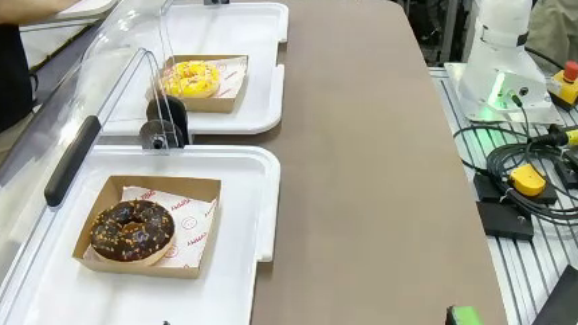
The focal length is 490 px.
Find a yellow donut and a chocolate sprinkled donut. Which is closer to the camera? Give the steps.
Yellow donut: pixel (193, 79), depth: about 72.9 cm
Chocolate sprinkled donut: pixel (133, 231), depth: about 50.4 cm
Depths: 50.4 < 72.9
Closer to the camera: chocolate sprinkled donut
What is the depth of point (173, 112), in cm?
60.8
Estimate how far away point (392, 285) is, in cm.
48.7
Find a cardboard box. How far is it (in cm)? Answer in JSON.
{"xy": [191, 187], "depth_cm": 56.3}
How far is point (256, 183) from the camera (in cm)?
58.6
